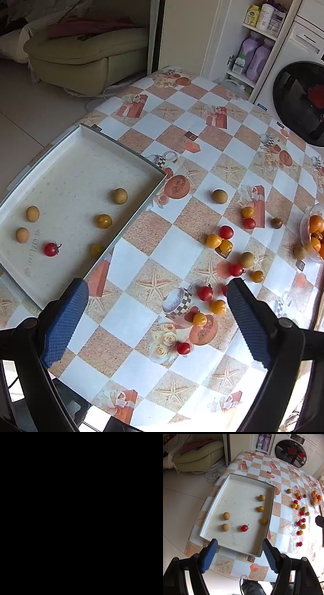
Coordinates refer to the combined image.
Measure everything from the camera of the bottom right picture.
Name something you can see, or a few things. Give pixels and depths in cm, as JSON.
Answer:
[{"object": "white tray", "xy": [271, 503], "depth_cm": 30.0}]

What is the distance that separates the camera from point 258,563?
23.9cm

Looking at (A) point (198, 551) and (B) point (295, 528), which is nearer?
(A) point (198, 551)

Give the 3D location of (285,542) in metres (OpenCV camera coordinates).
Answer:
(0.170, 0.107, 0.270)

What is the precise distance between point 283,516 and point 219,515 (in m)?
0.258

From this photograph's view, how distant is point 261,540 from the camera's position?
0.267m

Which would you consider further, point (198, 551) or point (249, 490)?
point (249, 490)

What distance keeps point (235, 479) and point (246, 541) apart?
0.277m

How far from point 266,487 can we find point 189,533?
0.959 meters

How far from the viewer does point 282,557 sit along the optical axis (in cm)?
6.8

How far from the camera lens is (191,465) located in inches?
34.46

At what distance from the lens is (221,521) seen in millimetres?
279

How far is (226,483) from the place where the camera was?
0.327m

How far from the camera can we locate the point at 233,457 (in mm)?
987

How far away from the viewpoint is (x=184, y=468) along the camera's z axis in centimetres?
94.2

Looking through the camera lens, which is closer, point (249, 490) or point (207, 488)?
point (249, 490)

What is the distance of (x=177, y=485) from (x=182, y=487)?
21.6 centimetres

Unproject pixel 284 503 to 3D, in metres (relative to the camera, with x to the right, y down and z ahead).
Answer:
(0.192, -0.054, 0.332)
